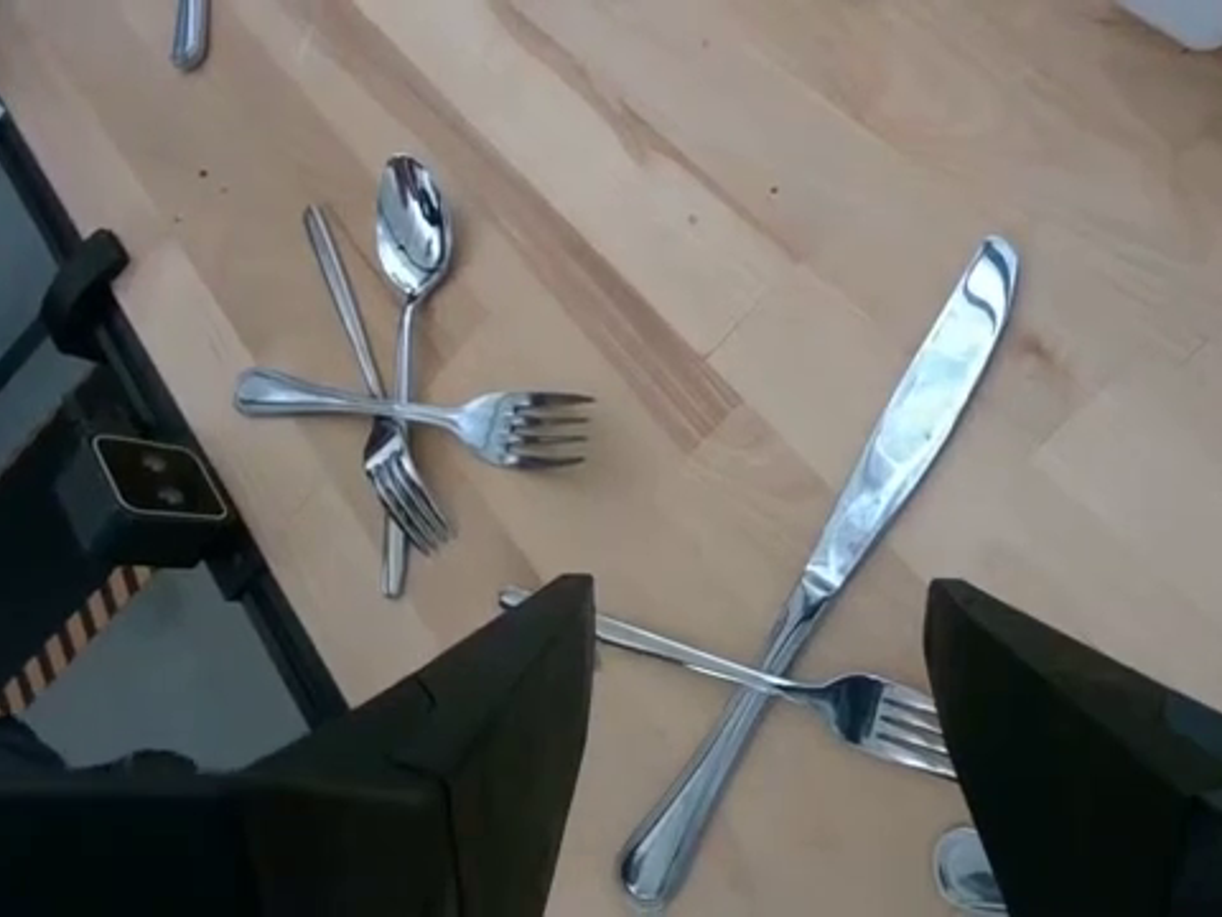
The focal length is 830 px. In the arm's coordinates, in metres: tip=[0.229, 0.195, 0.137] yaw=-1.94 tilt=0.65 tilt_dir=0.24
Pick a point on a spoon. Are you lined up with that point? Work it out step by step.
Spoon: pixel (413, 225)
Spot straight below the gripper: (921, 598)
Error right in the picture ≈ -0.184 m
Error up in the picture ≈ 0.142 m
Picture right, in the arm's axes = (cos(yaw), sin(yaw)) = (cos(-1.94), sin(-1.94)) = (-0.361, -0.933)
Picture up, in the arm's axes = (-sin(yaw), cos(yaw)) = (0.933, -0.361)
Move = error right × picture right + error up × picture up = -0.184 × (-0.361, -0.933) + 0.142 × (0.933, -0.361) = (0.199, 0.120) m
New position = tip + move = (0.229, 0.195) + (0.199, 0.120) = (0.428, 0.315) m
Distance to move = √(0.199² + 0.120²) = 0.232 m
Lined up (within 0.02 m)? 0.232 ≥ 0.02, so no
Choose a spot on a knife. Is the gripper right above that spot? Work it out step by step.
Knife: pixel (917, 421)
Spot straight below the gripper: (921, 598)
Error right in the picture ≈ 0.001 m
Error up in the picture ≈ 0.052 m
Picture right, in the arm's axes = (cos(yaw), sin(yaw)) = (cos(-1.94), sin(-1.94)) = (-0.361, -0.933)
Picture up, in the arm's axes = (-sin(yaw), cos(yaw)) = (0.933, -0.361)
Move = error right × picture right + error up × picture up = 0.001 × (-0.361, -0.933) + 0.052 × (0.933, -0.361) = (0.048, -0.020) m
New position = tip + move = (0.229, 0.195) + (0.048, -0.020) = (0.277, 0.175) m
Distance to move = √(0.048² + (-0.020)²) = 0.052 m
Lined up (within 0.02 m)? 0.052 ≥ 0.02, so no
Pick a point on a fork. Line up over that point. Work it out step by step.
Fork: pixel (505, 421)
Spot straight below the gripper: (921, 598)
Error right in the picture ≈ -0.142 m
Error up in the picture ≈ 0.062 m
Picture right, in the arm's axes = (cos(yaw), sin(yaw)) = (cos(-1.94), sin(-1.94)) = (-0.361, -0.933)
Picture up, in the arm's axes = (-sin(yaw), cos(yaw)) = (0.933, -0.361)
Move = error right × picture right + error up × picture up = -0.142 × (-0.361, -0.933) + 0.062 × (0.933, -0.361) = (0.109, 0.110) m
New position = tip + move = (0.229, 0.195) + (0.109, 0.110) = (0.338, 0.305) m
Distance to move = √(0.109² + 0.110²) = 0.155 m
Lined up before the move (within 0.02 m)? 0.155 ≥ 0.02, so no
